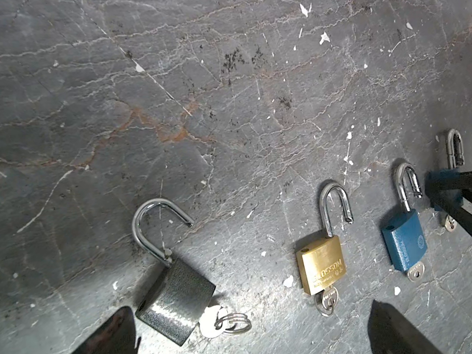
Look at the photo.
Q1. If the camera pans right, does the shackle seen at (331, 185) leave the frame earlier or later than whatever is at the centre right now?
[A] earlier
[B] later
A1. B

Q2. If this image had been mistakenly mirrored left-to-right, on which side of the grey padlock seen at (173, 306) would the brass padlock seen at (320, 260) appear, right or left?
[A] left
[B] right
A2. A

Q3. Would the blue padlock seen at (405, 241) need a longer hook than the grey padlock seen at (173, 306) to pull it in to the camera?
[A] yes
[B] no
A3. A

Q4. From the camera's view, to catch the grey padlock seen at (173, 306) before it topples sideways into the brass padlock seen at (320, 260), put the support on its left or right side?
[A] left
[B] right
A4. B

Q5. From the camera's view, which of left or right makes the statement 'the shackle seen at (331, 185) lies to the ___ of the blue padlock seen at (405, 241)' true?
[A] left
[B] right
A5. A

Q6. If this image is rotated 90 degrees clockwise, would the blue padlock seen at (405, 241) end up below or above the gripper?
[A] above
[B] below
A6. B

